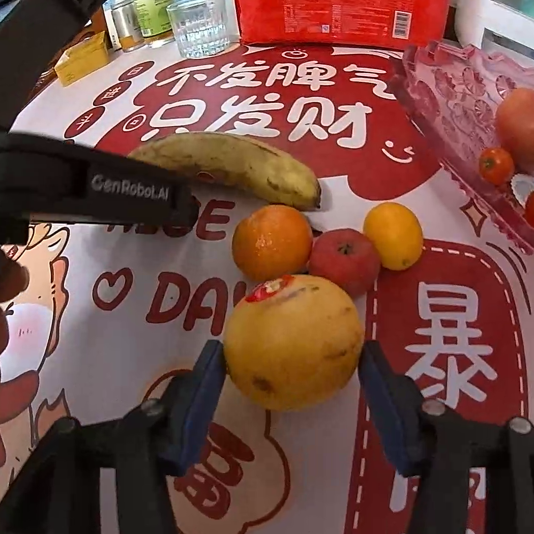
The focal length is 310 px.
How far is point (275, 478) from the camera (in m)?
0.12
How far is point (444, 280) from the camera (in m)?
0.16
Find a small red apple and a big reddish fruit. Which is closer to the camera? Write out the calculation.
Small red apple: pixel (345, 257), depth ~ 13.9 cm
Big reddish fruit: pixel (532, 130), depth ~ 16.3 cm
Depths: 13.9 < 16.3
Closer: small red apple
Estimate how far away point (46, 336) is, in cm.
15.1
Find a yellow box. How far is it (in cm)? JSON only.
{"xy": [85, 57], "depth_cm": 37.0}
